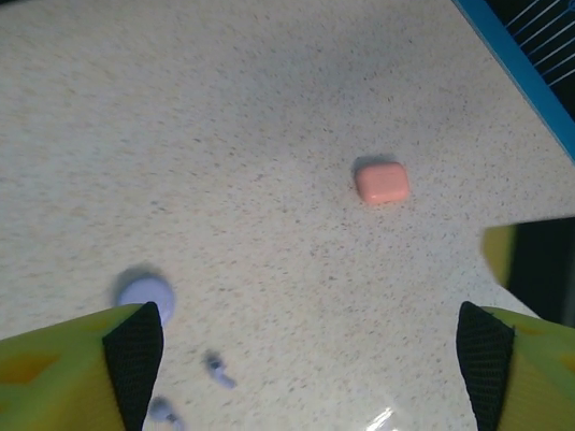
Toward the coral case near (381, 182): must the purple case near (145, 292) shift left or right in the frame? right
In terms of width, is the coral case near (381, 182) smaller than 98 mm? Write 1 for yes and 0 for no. 1
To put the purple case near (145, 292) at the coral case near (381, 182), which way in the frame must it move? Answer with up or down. up
